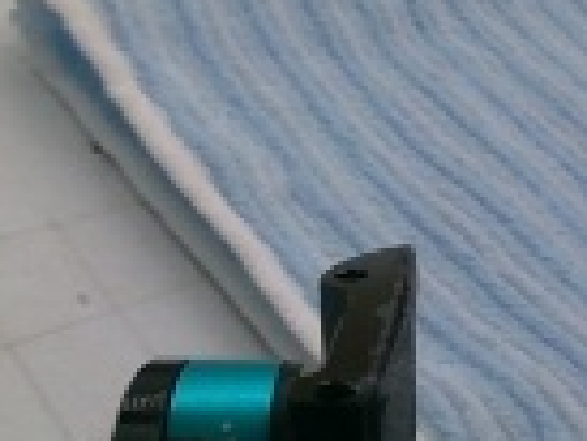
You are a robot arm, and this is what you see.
For this image, is the camera closer to the surface at (x=542, y=57) or not, when compared with the surface at (x=186, y=100)?
[A] No [B] Yes
A
What is the direct line distance between the surface at (x=542, y=57) and the surface at (x=66, y=117)?
[A] 336 millimeters [B] 157 millimeters
B
How far does the camera sit from the surface at (x=96, y=366)?
[A] 170 millimeters [B] 34 millimeters [C] 100 millimeters [D] 58 millimeters
A
What's the camera depth reading for the surface at (x=443, y=353)?
[A] 106 millimeters [B] 33 millimeters [C] 191 millimeters [D] 59 millimeters
C
Estimate depth: the surface at (x=186, y=27).
[A] 245 millimeters [B] 374 millimeters
A
Is the camera more than 300 millimeters away from the surface at (x=66, y=117)?
[A] No [B] Yes
A
Range to the surface at (x=160, y=340)?
[A] 299 millimeters [B] 177 millimeters [C] 62 millimeters [D] 105 millimeters
B
Straight-line distance, the surface at (x=443, y=353) to the surface at (x=186, y=27)?
[A] 109 millimeters [B] 431 millimeters [C] 172 millimeters [D] 273 millimeters
A
